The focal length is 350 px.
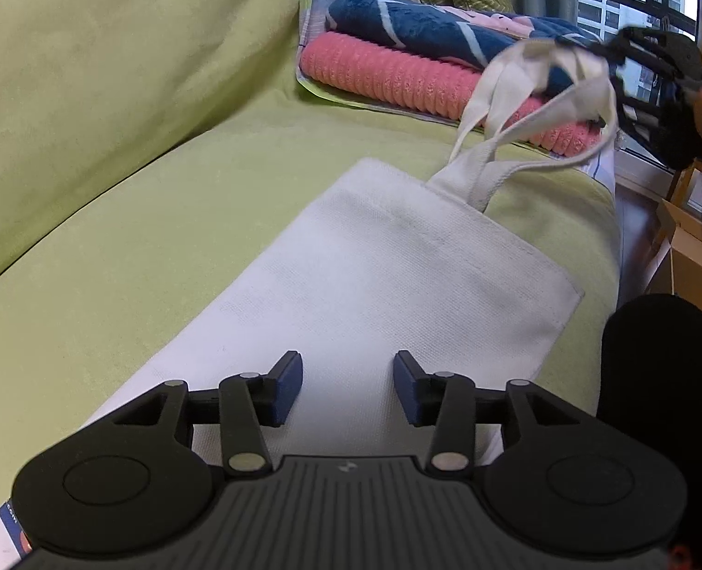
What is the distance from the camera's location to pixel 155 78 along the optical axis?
0.309 metres

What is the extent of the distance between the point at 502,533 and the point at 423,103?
17.70 inches

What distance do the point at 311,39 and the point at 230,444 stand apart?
568mm

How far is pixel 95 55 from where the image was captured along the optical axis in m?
0.235

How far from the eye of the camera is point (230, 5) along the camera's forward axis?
0.333 m

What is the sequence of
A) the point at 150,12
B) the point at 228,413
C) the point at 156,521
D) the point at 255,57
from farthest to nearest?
1. the point at 255,57
2. the point at 150,12
3. the point at 228,413
4. the point at 156,521

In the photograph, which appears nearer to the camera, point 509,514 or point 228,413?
point 509,514

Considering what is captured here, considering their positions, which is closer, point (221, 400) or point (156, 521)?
point (156, 521)

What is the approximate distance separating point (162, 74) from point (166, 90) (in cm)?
2.3

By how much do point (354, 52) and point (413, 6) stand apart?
11.8cm

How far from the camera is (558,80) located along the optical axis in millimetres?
315

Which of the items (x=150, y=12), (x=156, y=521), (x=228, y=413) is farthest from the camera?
(x=150, y=12)

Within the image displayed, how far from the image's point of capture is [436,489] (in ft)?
0.168

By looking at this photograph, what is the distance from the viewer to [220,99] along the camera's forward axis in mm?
405

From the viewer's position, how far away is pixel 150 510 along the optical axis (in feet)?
0.133

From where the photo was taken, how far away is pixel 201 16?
0.311 metres

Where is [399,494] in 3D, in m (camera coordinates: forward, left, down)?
(0.051, -0.008, 0.036)

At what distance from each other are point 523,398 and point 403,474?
0.045 m

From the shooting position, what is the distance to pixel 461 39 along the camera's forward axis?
0.350m

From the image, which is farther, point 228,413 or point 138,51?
point 138,51

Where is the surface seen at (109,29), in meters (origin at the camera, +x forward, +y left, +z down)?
(0.231, 0.267, -0.278)

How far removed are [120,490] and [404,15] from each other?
538 mm

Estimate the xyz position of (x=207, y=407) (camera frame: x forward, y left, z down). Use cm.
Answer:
(9.2, 4.2, 3.6)
